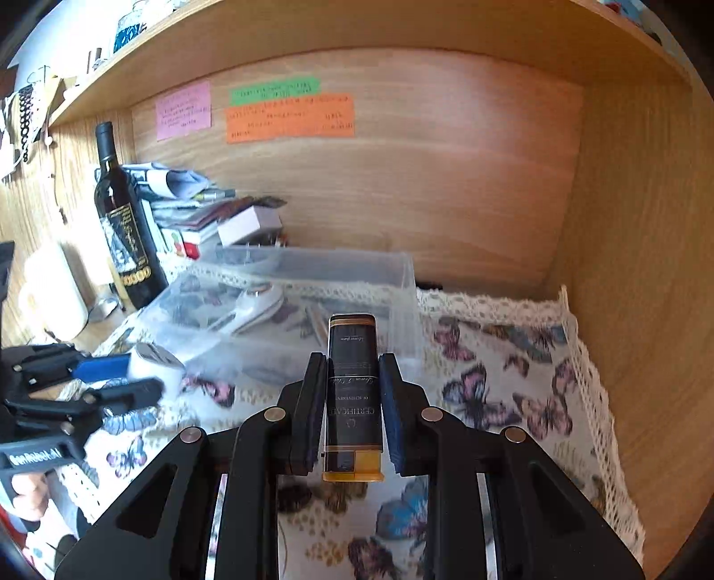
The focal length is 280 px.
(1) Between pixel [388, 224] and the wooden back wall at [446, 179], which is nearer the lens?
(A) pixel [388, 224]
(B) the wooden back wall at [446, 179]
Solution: (B) the wooden back wall at [446, 179]
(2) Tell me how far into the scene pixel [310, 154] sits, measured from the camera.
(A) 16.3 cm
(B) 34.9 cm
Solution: (B) 34.9 cm
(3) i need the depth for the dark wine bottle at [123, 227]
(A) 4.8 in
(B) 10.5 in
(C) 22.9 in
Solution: (B) 10.5 in
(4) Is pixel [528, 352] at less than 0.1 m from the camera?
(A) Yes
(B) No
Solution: (B) No
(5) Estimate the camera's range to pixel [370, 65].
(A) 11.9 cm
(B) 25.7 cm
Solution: (B) 25.7 cm
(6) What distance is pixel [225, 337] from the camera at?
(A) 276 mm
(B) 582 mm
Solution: (A) 276 mm
